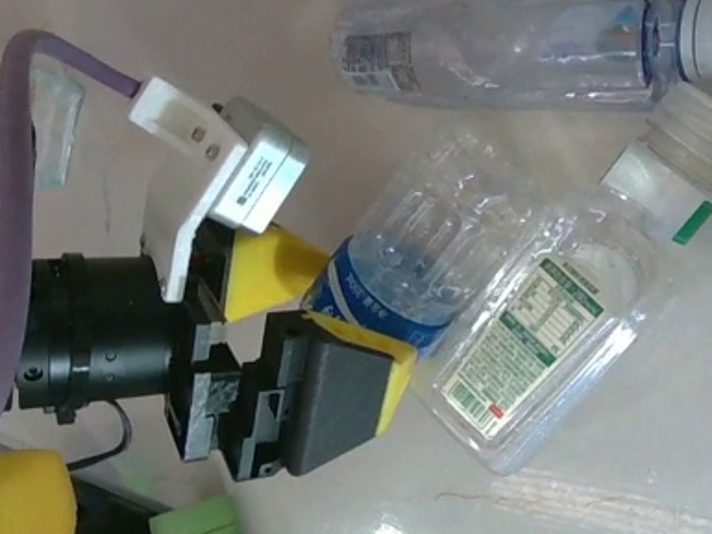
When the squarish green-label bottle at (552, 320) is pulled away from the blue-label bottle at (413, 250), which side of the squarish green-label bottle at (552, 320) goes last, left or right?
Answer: left
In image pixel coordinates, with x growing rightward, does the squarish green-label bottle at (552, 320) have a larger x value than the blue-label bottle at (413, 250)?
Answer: yes
